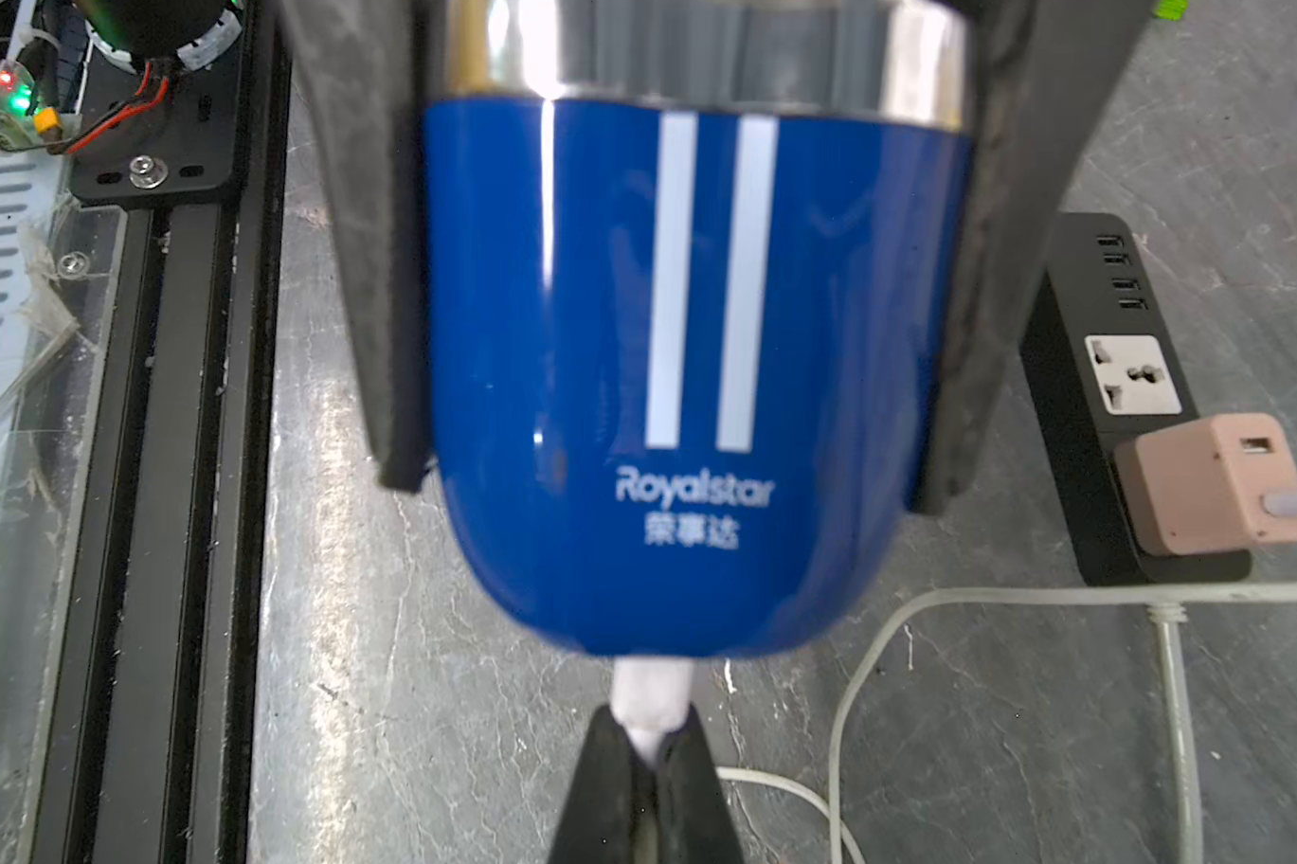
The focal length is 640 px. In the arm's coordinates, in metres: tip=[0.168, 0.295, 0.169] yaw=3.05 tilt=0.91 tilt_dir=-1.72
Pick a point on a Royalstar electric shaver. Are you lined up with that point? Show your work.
Royalstar electric shaver: pixel (695, 297)
Going straight down, the gripper lands at: (610, 711)
Error right in the picture ~ -0.001 m
Error up in the picture ~ 0.033 m
Picture right, in the arm's axes = (cos(yaw), sin(yaw)) = (cos(3.05), sin(3.05)) = (-0.996, 0.091)
Picture up, in the arm's axes = (-sin(yaw), cos(yaw)) = (-0.091, -0.996)
Move = error right * picture right + error up * picture up = -0.001 * (-0.996, 0.091) + 0.033 * (-0.091, -0.996) = (-0.002, -0.033) m
Target = tip + move = (0.168, 0.295) + (-0.002, -0.033) = (0.166, 0.262) m
Distance to move = sqrt((-0.002)**2 + (-0.033)**2) = 0.033 m
Lined up (within 0.02 m)? 0.033 >= 0.02, so no
